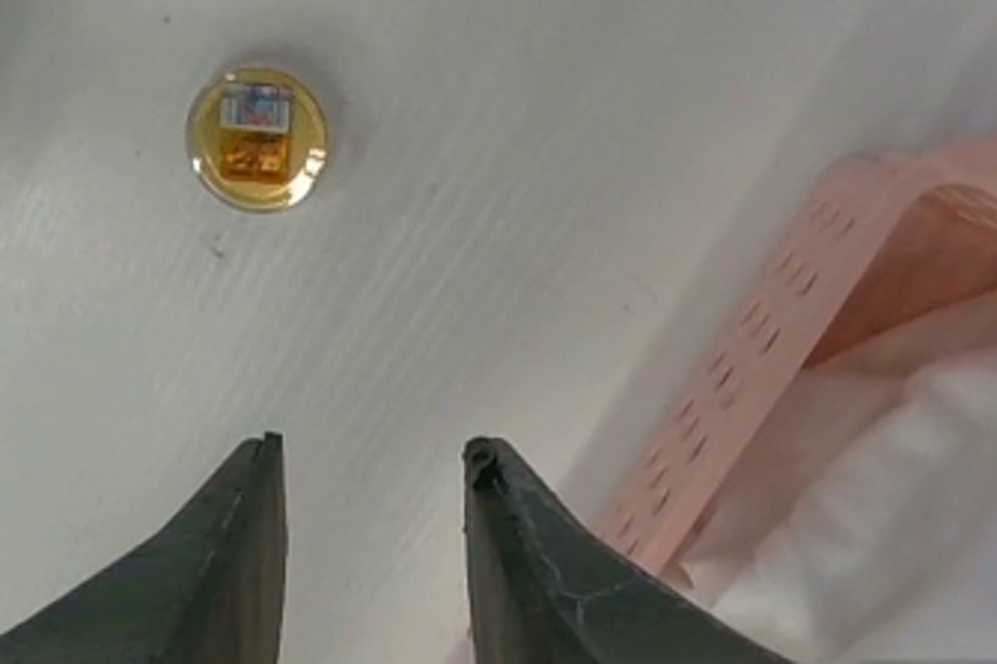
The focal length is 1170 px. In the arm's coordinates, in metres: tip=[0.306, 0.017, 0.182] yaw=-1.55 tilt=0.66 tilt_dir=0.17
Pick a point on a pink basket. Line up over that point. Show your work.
Pink basket: at (828, 296)
Spot straight below the gripper: (452, 244)
Offset right in the picture ≈ 0.081 m
Offset up in the picture ≈ 0.002 m
Picture right, in the arm's axes = (cos(yaw), sin(yaw)) = (cos(-1.55), sin(-1.55)) = (0.021, -1.000)
Picture up, in the arm's axes = (-sin(yaw), cos(yaw)) = (1.000, 0.021)
Move = offset right × picture right + offset up × picture up = 0.081 × (0.021, -1.000) + 0.002 × (1.000, 0.021) = (0.004, -0.081) m
Goal = tip + move = (0.306, 0.017) + (0.004, -0.081) = (0.310, -0.064) m
Distance to move = √(0.004² + (-0.081)²) = 0.081 m
Lined up to begin with (within 0.02 m)? 0.081 ≥ 0.02, so no
